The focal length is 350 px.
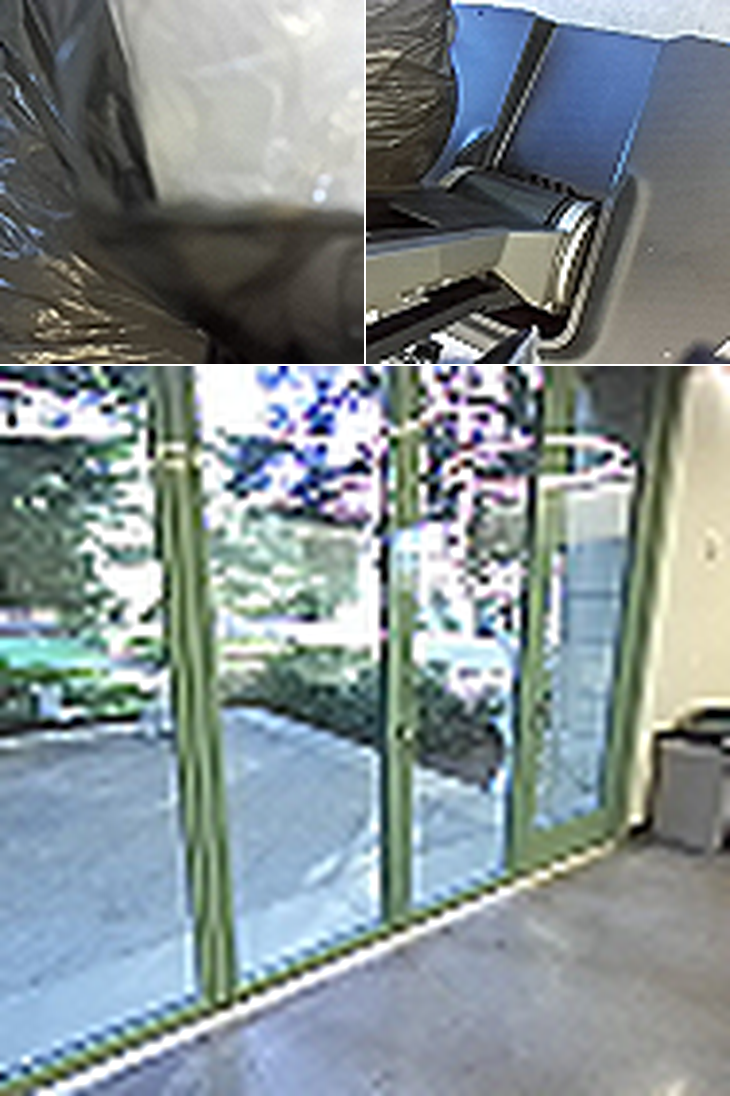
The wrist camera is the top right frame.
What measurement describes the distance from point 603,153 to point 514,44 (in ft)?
0.69

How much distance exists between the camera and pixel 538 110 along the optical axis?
0.52 m

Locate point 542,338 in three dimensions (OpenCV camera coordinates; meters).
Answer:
(-0.005, 0.169, 0.382)

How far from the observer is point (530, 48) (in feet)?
1.72

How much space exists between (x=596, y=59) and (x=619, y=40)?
0.04 meters

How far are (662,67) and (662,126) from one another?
7.8cm

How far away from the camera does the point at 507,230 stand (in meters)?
0.28

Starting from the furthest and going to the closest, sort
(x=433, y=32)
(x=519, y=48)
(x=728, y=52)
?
(x=519, y=48), (x=728, y=52), (x=433, y=32)

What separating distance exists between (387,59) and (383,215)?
0.11 metres

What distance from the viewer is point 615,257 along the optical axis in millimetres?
391

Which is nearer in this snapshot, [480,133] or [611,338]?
[611,338]

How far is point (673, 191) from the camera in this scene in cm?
38.8

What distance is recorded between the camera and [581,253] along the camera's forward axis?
36.9 centimetres

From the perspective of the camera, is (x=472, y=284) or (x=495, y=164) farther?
(x=495, y=164)

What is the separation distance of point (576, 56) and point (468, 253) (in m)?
0.37

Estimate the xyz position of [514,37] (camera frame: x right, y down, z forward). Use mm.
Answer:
(-46, -213, 525)

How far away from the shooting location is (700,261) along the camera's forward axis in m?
0.36

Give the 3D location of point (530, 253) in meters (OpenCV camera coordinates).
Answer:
(-0.015, 0.064, 0.320)

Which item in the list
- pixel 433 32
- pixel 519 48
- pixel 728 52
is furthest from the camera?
pixel 519 48

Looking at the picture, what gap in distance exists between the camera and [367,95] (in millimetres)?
276

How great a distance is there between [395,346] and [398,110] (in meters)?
0.17

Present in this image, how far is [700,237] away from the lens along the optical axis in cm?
36.7
